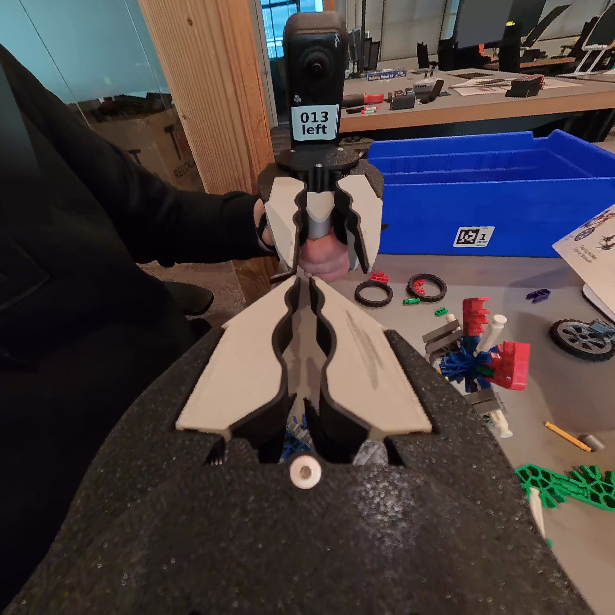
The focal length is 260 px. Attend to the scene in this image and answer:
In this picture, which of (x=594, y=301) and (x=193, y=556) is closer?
(x=193, y=556)

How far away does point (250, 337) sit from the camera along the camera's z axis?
92 mm

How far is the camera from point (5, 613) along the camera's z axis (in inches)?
1.55

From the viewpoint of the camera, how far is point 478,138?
0.418 metres

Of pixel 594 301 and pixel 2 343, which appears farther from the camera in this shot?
pixel 594 301

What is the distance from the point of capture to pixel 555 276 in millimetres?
312

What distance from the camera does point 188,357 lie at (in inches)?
3.27

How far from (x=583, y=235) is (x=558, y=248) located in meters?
0.017

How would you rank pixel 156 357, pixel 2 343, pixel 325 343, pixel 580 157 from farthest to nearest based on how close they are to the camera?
pixel 580 157, pixel 156 357, pixel 2 343, pixel 325 343

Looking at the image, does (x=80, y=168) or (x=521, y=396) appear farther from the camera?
(x=80, y=168)

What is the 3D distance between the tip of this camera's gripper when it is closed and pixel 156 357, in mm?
207

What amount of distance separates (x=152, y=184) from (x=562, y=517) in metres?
0.520

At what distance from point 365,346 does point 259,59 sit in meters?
6.689

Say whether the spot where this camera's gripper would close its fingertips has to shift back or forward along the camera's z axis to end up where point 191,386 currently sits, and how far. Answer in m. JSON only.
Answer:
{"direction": "back", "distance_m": 0.079}

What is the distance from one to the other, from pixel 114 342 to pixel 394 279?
1.030 ft

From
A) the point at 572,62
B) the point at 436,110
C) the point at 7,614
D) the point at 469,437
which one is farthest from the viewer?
the point at 572,62

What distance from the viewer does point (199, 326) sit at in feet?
1.509

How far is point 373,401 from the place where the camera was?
70mm

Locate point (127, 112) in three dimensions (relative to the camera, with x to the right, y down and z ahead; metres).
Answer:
(-1.628, -1.755, 2.327)

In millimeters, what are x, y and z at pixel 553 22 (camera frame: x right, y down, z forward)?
(4566, -5284, 4780)

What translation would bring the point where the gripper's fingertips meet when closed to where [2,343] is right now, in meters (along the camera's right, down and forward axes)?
(-0.198, 0.038, 0.014)

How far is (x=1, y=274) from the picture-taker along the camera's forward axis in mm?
170

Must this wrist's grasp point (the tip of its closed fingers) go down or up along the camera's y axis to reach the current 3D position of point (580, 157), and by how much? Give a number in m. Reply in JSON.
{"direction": "up", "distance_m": 0.185}

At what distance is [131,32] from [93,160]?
3.263 metres

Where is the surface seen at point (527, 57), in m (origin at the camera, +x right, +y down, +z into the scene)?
(2.633, -3.001, 3.094)

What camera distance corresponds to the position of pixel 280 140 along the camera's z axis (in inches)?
167.54
